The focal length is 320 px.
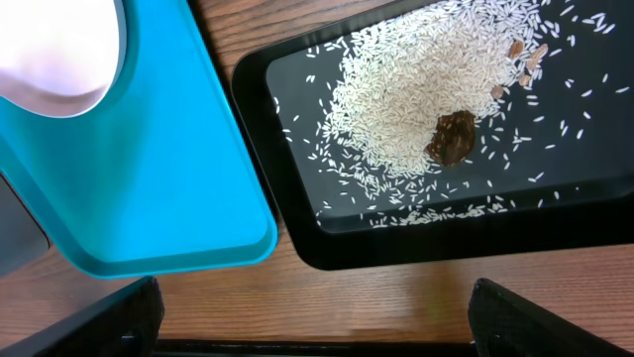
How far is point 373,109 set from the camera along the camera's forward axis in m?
0.245

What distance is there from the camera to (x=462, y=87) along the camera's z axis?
22.3 cm

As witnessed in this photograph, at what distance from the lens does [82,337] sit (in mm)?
64

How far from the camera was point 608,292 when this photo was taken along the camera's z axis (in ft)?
0.888

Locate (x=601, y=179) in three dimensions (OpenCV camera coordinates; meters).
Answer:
(0.210, 0.002, 0.232)

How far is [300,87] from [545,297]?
0.937 ft

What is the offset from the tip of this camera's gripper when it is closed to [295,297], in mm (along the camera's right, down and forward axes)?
(-21, 100, 267)

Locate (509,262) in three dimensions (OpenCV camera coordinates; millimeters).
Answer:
(171, 75, 280)

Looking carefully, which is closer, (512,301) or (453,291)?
(512,301)

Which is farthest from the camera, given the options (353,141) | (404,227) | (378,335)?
(378,335)

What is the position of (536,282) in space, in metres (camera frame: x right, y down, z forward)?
(0.197, 0.093, 0.283)

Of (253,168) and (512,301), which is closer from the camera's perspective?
(512,301)

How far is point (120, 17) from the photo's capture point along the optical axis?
9.97 inches

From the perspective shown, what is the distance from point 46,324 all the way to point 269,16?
62.2 cm

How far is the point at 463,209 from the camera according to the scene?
268 millimetres

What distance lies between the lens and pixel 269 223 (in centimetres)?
30.4

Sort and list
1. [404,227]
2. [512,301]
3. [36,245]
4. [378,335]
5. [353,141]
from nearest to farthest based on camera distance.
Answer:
[512,301] < [353,141] < [404,227] < [378,335] < [36,245]

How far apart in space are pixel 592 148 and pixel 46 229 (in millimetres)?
549

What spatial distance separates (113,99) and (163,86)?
60 millimetres

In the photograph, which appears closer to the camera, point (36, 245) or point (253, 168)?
point (253, 168)

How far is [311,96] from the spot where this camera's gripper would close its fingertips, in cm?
18.7

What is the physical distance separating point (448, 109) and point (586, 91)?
8.6 cm

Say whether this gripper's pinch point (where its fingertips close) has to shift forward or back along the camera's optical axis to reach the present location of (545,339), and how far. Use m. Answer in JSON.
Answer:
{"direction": "back", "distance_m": 0.030}

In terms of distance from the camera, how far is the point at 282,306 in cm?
37.4

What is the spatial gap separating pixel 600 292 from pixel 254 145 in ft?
1.039

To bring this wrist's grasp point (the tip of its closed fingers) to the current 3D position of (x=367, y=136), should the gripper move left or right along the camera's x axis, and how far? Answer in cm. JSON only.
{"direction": "right", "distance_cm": 4.2}

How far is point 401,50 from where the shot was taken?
222 mm
